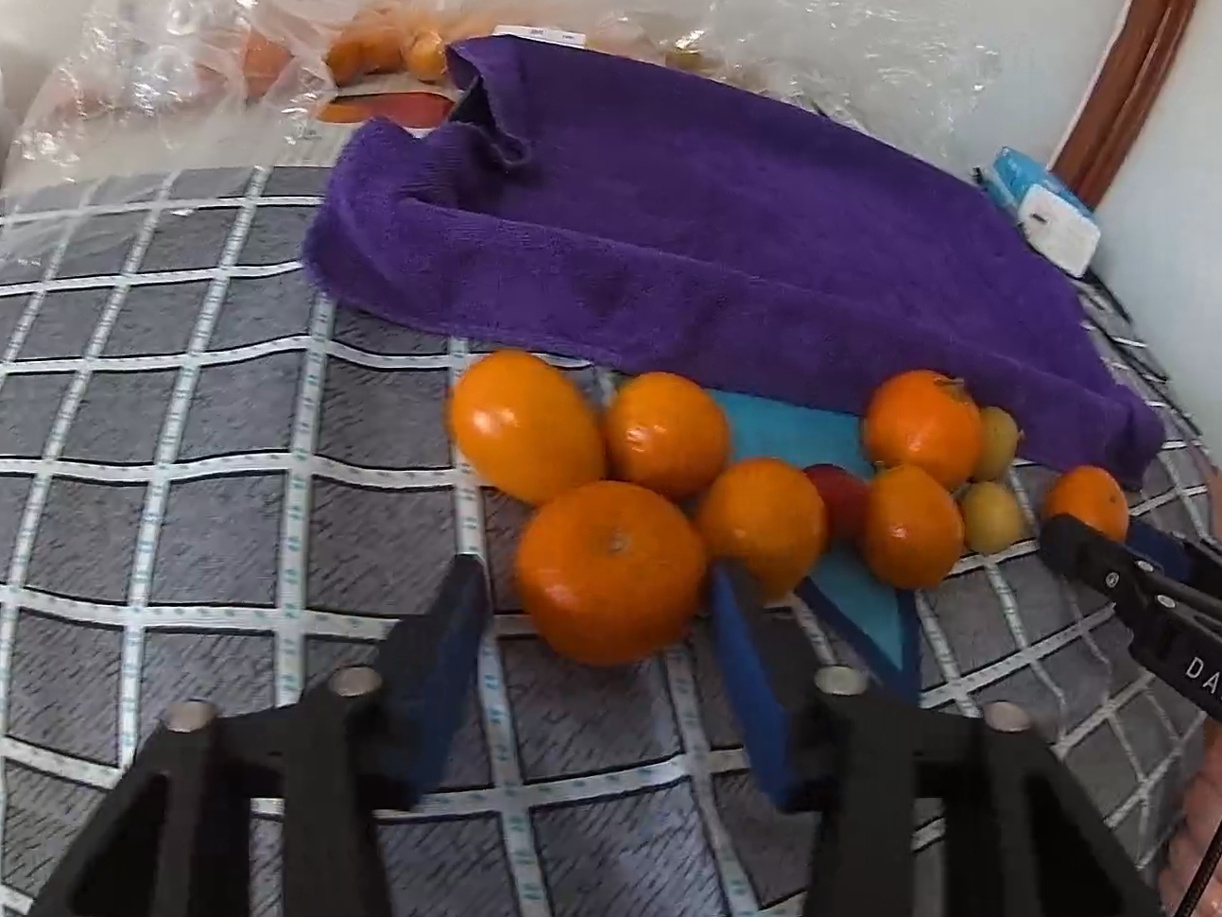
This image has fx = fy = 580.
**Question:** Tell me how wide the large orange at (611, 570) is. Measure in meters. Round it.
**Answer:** 0.04 m

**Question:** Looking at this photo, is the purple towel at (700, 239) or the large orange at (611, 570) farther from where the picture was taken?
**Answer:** the purple towel

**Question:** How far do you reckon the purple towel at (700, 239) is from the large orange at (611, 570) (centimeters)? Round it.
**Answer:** 16 cm

